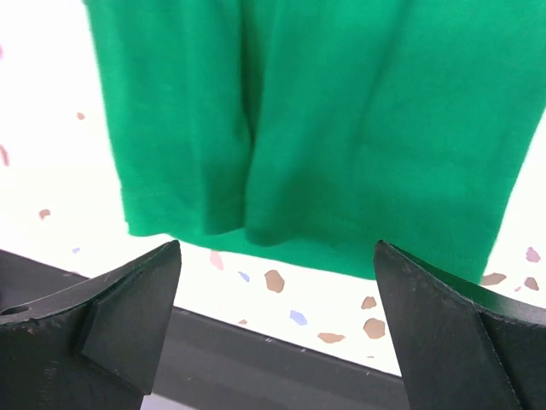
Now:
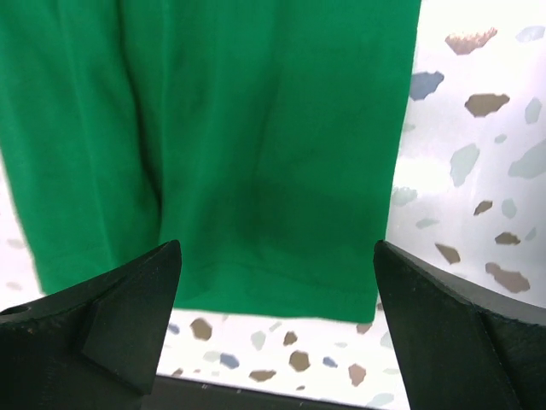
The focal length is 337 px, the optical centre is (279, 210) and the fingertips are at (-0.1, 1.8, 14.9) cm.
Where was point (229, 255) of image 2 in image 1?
[321, 202]
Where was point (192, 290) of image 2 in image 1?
[274, 236]
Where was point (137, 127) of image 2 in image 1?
[240, 46]
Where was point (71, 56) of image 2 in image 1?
out of view
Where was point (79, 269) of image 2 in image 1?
[162, 203]
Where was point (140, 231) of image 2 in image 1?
[233, 164]
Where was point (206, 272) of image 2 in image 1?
[294, 217]
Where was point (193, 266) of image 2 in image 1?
[281, 209]
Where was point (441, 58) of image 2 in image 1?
out of view
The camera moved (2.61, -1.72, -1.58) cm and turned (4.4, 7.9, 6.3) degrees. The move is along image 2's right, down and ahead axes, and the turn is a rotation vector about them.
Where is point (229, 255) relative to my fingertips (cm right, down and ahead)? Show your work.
In image 1: (321, 202)
Lens distortion: small
With the camera's turn undone = (321, 202) rotated by (-4.4, -7.9, -6.3) degrees = (275, 226)
Shift in x = 275 - 229 = 46 px
Pixels from centre = 275 - 279 = -4 px
Depth = (focal length × move right - pixels from centre × move ahead) / shift = (337 × 2.61 - (-4) × (-1.58)) / 46 = (879.57 - 6.32) / 46 = 873.25 / 46 = 19.0 cm
Right of the camera = (x - centre x) × depth / focal length = (229 - 279) × 19.0 / 337 = -2.8 cm
Down from the camera = (y - centre y) × depth / focal length = (255 - 210) × 19.0 / 337 = 2.5 cm
From the fingertips = (right, down, depth) - fingertips = (-2.8, 2.5, 19.0) - (-0.1, 1.8, 14.9) = (-2.7, 0.7, 4.1) cm
Between the fingers? no
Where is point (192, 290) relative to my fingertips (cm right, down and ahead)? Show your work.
In image 1: (274, 236)
Lens distortion: small
With the camera's turn undone = (274, 236) rotated by (-4.4, -7.9, -6.3) degrees = (231, 266)
Shift in x = 231 - 192 = 39 px
Pixels from centre = 231 - 279 = -48 px
Depth = (focal length × move right - pixels from centre × move ahead) / shift = (337 × 2.61 - (-48) × (-1.58)) / 39 = (879.57 - 75.84) / 39 = 803.73 / 39 = 20.6 cm
Right of the camera = (x - centre x) × depth / focal length = (192 - 279) × 20.6 / 337 = -5.3 cm
Down from the camera = (y - centre y) × depth / focal length = (290 - 210) × 20.6 / 337 = 4.9 cm
From the fingertips = (right, down, depth) - fingertips = (-5.3, 4.9, 20.6) - (-0.1, 1.8, 14.9) = (-5.2, 3.1, 5.7) cm
Between the fingers? no
